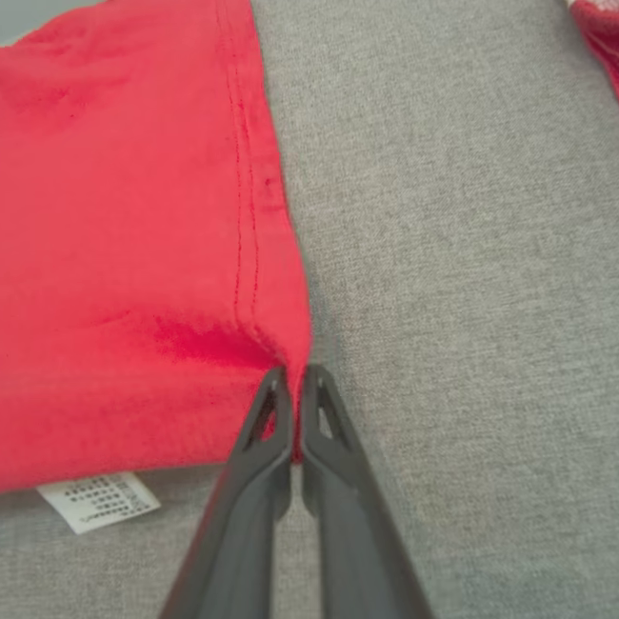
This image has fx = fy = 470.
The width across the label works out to 1.6 cm.
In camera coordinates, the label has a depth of 15.5 cm.
